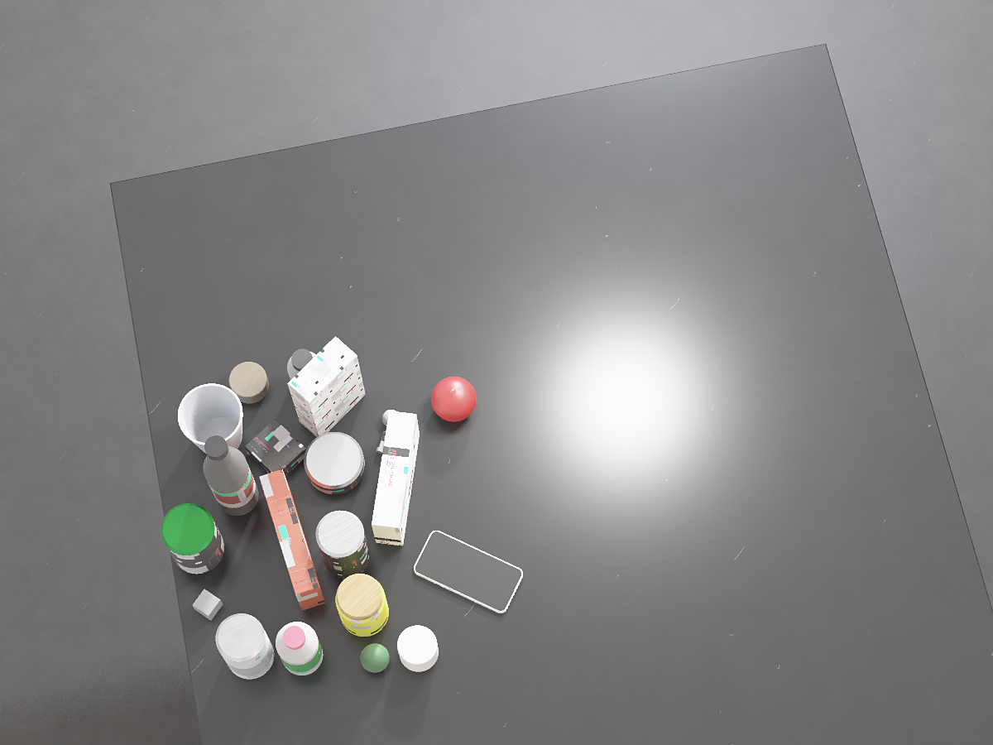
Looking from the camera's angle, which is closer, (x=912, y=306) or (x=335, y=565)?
(x=335, y=565)

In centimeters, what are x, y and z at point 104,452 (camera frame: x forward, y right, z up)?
(379.4, -69.1, -14.1)

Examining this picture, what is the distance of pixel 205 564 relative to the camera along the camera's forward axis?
2.99 metres

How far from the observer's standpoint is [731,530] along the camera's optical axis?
9.977 feet

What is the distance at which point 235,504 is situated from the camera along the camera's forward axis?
3.00 m

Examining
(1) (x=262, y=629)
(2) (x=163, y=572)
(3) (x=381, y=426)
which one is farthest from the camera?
(2) (x=163, y=572)

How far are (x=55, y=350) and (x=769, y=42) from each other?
4.728ft

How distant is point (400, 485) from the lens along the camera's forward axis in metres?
2.97

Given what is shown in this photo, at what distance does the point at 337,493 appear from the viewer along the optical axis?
3.06m

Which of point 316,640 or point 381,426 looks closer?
point 316,640

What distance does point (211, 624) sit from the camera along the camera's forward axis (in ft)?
9.86

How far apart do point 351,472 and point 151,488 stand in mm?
834

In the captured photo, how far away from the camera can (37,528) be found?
147.61 inches

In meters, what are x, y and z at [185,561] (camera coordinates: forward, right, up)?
(2.963, -0.428, -0.260)

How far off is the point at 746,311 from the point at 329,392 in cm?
63.3

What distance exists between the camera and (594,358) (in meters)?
3.13

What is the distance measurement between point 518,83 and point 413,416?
1.20m
